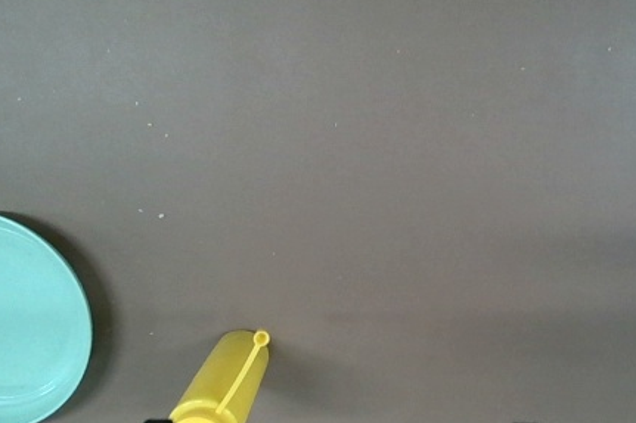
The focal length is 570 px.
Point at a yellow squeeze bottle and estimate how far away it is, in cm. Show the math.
Position in the image: (211, 413)
Endpoints: (188, 390), (248, 414)
Size in pixels = √((248 − 188)² + (414 − 390)²) = 65 px
Real size ≈ 4.4 cm
Depth = focal length × real size ÷ size in pixels = 570 × 4.4 ÷ 65 = 38.6 cm
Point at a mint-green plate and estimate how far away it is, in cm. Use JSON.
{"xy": [2, 320], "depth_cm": 49.8}
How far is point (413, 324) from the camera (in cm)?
50.4
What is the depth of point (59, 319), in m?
0.497
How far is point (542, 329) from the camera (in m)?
0.506
